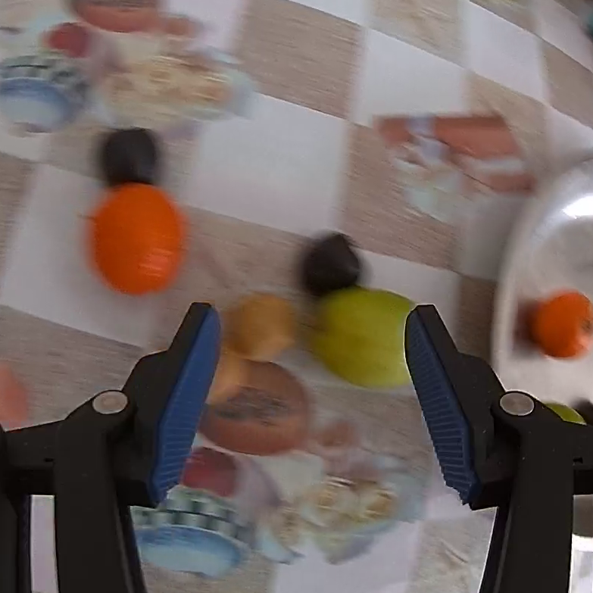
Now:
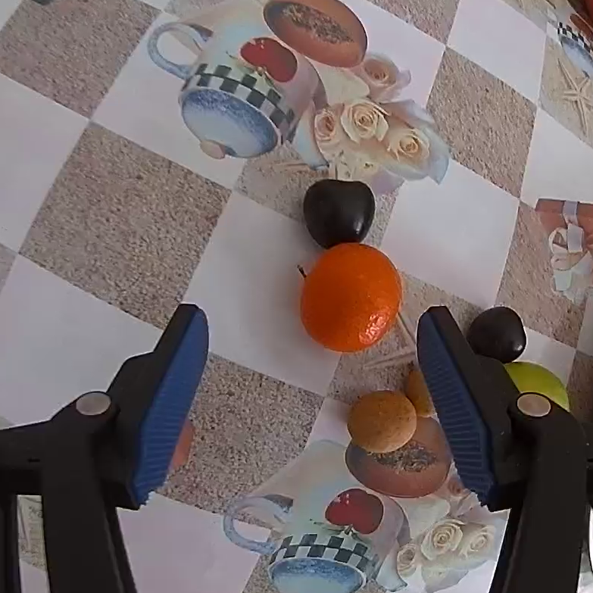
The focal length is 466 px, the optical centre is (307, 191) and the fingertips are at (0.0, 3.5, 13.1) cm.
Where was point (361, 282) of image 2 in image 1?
[132, 220]
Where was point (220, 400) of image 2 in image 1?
[47, 360]
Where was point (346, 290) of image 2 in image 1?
[120, 230]
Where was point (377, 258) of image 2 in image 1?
[148, 194]
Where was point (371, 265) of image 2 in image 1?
[140, 201]
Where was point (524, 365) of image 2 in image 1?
[361, 290]
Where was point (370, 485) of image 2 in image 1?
[217, 441]
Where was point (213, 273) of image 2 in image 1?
[27, 240]
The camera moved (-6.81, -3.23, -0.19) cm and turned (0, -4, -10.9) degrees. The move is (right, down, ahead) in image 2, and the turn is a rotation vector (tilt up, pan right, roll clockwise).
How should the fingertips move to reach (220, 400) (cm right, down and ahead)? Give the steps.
Match in image 1: (47, 360)
Lens distortion: too large to triangulate
Depth by eye ≈ 16.2 cm
Right of the camera ≈ -3.3 cm
Down from the camera ≈ 7.9 cm
From the fingertips = (right, down, depth) - fingertips = (-3.3, 7.9, 16.2) - (0.0, 3.5, 13.1) = (-3.3, 4.4, 3.1) cm
Would closing now pinch that exact spot? no
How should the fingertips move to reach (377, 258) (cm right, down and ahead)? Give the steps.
Match in image 1: (148, 194)
Lens distortion: small
Without the rotation = (148, 194) rotated by (0, 4, 10.9) degrees = (186, 167)
Disparity in x = 186 - 377 = -191 px
Pixels from centre = 186 - 307 = -121 px
Depth = (focal length × move right - pixels from centre × move ahead) / disparity = (466 × (-6.81) - (-121) × (-0.19)) / (-191) = (-3173.46 - 22.99) / (-191) = -3196.45 / (-191) = 16.7 cm
Right of the camera = (x - centre x) × depth / focal length = (377 - 307) × 16.7 / 466 = 2.5 cm
Down from the camera = (y - centre y) × depth / focal length = (258 - 191) × 16.7 / 466 = 2.4 cm
From the fingertips = (right, down, depth) - fingertips = (2.5, 2.4, 16.7) - (0.0, 3.5, 13.1) = (2.5, -1.1, 3.6) cm
Would closing now pinch that exact spot? no
